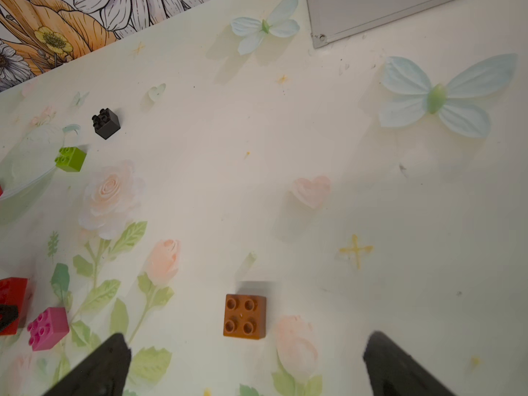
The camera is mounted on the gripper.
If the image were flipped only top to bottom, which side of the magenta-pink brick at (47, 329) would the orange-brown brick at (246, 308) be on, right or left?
Right.
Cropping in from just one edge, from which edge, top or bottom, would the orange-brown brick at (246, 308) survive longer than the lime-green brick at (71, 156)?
Top.
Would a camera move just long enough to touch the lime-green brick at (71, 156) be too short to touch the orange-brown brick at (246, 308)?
No.
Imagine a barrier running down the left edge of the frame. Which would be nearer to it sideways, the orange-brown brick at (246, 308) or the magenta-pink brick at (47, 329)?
The magenta-pink brick.
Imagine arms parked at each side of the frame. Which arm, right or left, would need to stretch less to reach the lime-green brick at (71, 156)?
Left.
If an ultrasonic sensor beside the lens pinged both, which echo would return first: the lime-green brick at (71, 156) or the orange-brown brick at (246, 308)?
The orange-brown brick.
